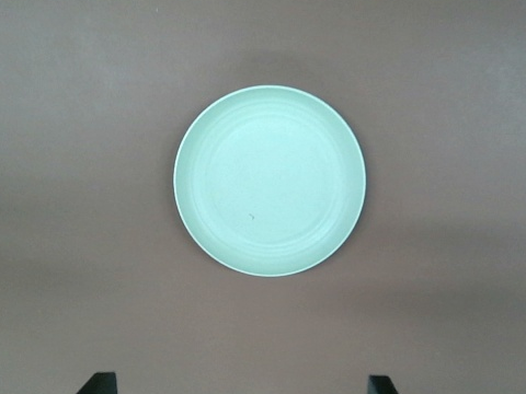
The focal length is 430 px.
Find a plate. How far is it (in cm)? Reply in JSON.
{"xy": [270, 178], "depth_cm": 51.6}
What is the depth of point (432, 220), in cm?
52.6
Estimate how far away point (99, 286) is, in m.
0.56
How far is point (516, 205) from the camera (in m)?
0.52
